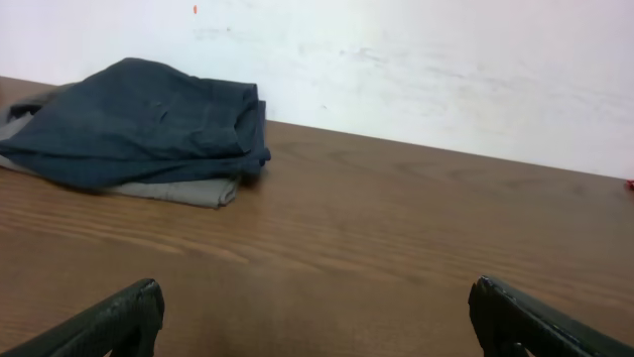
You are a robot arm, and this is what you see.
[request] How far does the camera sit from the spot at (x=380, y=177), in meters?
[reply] Its depth is about 0.500 meters.
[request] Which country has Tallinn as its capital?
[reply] Estonia
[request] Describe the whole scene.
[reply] A brown wood-look surface stretches out in front of a white wall. Dark navy and grey fabric is piled at the back left, and a bit of something red shows at the right edge. Black gripper fingers poke in from the bottom, and most of the surface is empty.
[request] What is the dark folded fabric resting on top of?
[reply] A grey piece of fabric
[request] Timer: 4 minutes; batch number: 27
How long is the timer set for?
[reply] The timer is set for 4 minutes.
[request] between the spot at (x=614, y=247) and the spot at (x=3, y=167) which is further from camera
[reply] It would be the spot at (x=614, y=247).
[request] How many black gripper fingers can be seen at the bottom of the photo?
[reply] Two black gripper fingers can be seen.
